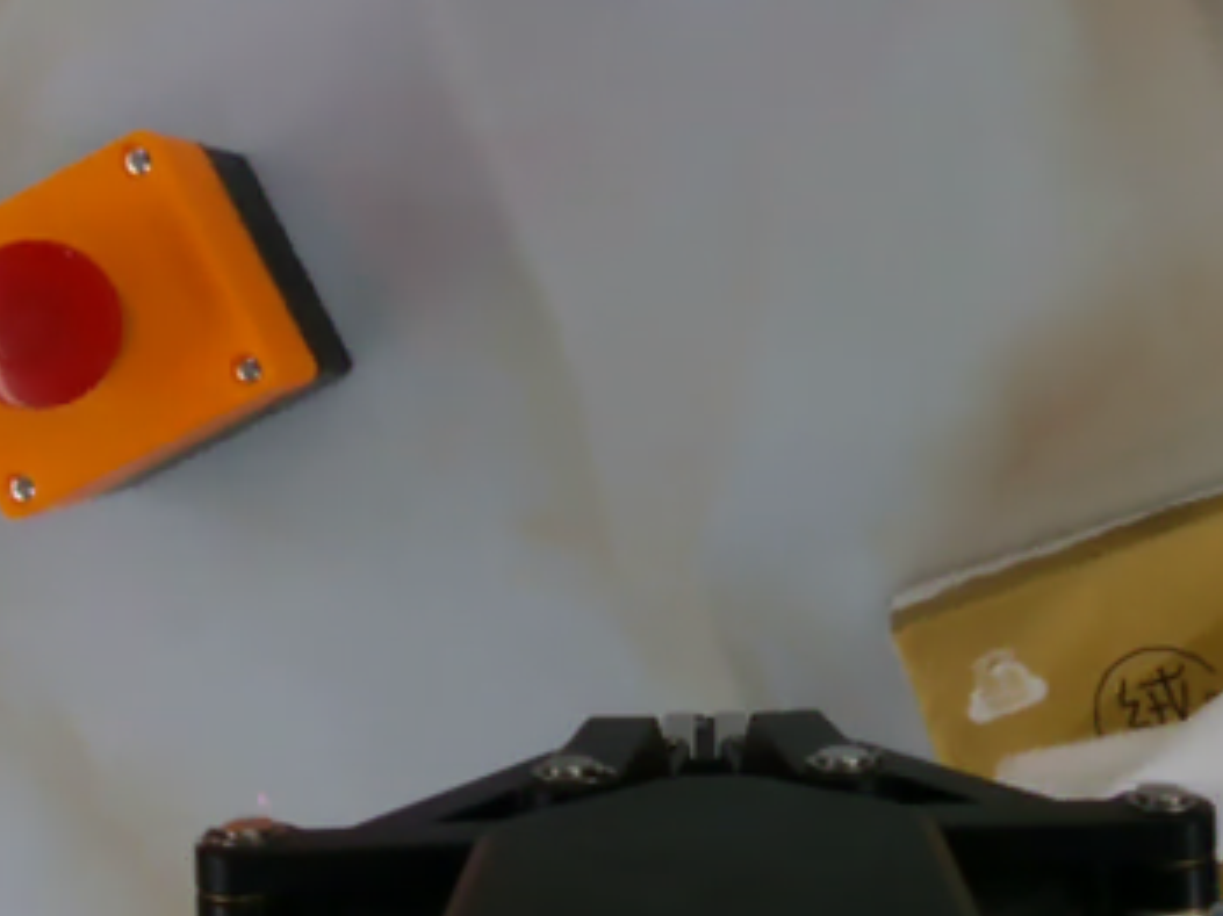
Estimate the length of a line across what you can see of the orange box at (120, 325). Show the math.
Actual size ≈ 7.6 cm
Endpoints: (46, 177), (183, 452)
Size in pixels = √((183 − 46)² + (452 − 177)²) = 307 px
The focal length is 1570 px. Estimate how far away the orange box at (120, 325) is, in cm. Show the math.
Depth = focal length × actual size ÷ size in pixels = 1570 × 7.6 ÷ 307 = 38.9 cm
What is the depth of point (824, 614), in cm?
44.6
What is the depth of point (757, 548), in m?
0.45
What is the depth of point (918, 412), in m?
0.44
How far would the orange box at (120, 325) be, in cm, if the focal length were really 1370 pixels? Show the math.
Depth = focal length × actual size ÷ size in pixels = 1370 × 7.6 ÷ 307 = 33.9 cm
